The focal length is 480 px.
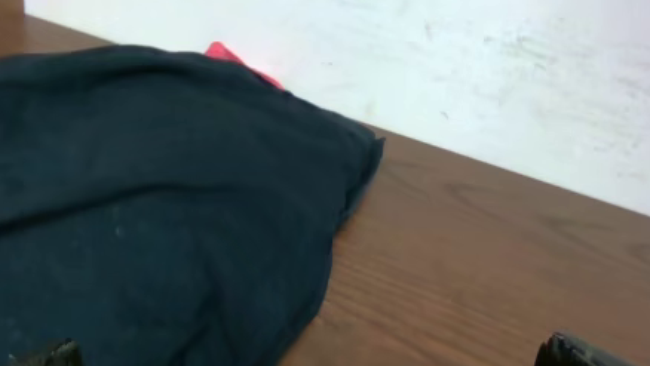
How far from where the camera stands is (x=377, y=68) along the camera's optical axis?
580mm

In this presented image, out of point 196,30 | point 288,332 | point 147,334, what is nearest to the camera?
point 147,334

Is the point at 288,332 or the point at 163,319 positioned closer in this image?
the point at 163,319

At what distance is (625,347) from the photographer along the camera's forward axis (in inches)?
14.83

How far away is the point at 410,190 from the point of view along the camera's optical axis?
0.500m

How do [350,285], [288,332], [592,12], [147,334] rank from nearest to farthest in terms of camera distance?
1. [147,334]
2. [288,332]
3. [350,285]
4. [592,12]

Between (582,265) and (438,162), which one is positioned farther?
(438,162)

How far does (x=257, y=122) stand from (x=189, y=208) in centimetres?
13.1

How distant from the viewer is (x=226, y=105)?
1.245 feet

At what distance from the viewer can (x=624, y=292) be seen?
0.443m

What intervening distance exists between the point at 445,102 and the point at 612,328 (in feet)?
0.982

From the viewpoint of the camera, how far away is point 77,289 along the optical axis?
0.734 ft

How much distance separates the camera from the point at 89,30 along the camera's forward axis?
2.063 feet

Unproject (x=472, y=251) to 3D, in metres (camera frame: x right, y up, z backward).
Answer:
(0.132, -0.061, -0.434)

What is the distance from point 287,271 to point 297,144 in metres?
0.135

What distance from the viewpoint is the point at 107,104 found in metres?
0.324

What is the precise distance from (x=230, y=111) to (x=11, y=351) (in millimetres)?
223

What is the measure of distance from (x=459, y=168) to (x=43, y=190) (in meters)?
0.450

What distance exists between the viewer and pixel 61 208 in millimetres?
241

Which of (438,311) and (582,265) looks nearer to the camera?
(438,311)

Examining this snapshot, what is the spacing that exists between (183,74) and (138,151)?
0.124 m

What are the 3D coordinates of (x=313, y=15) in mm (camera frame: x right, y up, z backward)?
(-14, 195, -564)

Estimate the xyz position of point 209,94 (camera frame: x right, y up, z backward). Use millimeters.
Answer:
(-93, 72, -387)
